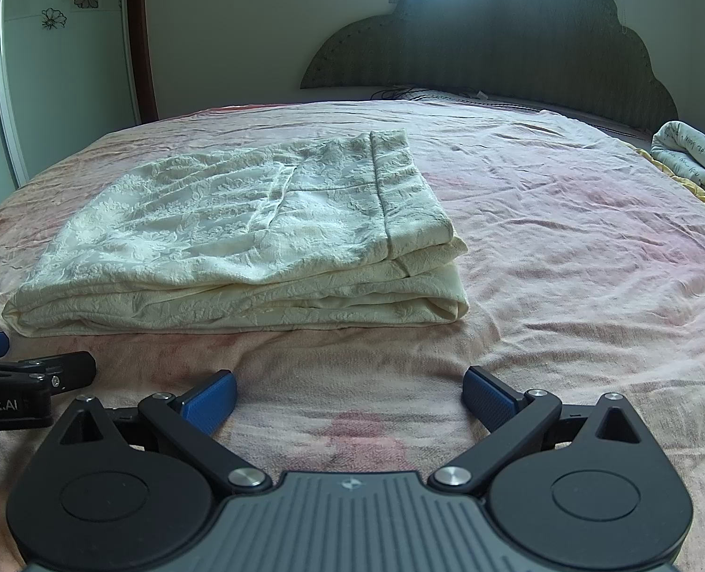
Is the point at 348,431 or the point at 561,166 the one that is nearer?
the point at 348,431

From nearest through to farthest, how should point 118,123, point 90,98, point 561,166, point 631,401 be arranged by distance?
point 631,401, point 561,166, point 90,98, point 118,123

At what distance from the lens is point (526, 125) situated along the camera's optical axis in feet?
1.704

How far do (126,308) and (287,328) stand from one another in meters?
0.081

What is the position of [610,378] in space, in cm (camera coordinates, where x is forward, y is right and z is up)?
(12.6, 11.9, -4.2)

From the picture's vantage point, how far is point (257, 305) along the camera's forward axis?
15.1cm

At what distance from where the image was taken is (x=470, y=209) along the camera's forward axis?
0.839 ft

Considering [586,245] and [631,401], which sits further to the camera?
[586,245]

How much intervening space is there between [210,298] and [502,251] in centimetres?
17.1

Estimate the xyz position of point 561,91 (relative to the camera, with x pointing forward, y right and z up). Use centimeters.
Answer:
(113.0, 87.9, 83.3)

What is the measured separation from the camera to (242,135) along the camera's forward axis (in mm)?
467

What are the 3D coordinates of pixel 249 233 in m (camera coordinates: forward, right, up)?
(0.174, -0.052, 0.027)

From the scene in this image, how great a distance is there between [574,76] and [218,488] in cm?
169.0

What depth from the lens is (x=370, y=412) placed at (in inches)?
5.10

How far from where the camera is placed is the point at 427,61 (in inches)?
44.87

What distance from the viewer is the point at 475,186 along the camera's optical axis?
0.293 m

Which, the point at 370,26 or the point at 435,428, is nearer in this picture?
the point at 435,428

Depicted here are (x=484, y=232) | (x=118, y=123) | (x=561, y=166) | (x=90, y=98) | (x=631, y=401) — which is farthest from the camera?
(x=118, y=123)

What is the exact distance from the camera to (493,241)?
0.714 feet

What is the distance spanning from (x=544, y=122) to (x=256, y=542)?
75.5 cm

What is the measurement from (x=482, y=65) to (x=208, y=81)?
3.716 ft

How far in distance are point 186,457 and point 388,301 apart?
113 mm

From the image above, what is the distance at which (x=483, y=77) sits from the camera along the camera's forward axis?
1151 mm
